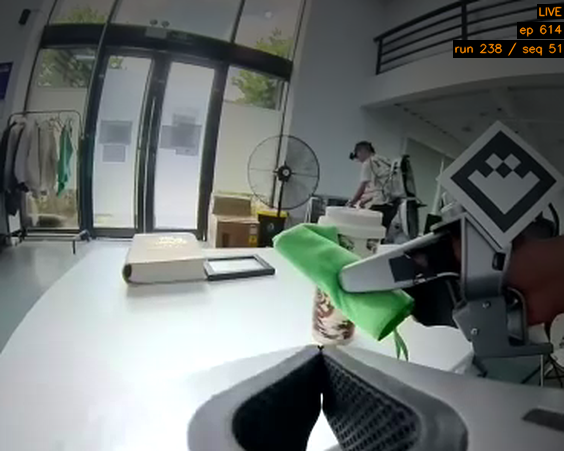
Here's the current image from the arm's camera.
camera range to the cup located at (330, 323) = 0.294 m
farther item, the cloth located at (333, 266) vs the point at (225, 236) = the point at (225, 236)
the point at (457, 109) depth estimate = 2.880 m
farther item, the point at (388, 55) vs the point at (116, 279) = the point at (388, 55)
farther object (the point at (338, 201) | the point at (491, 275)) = the point at (338, 201)
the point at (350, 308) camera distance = 0.201 m
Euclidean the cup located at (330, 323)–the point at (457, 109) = 4.304 m
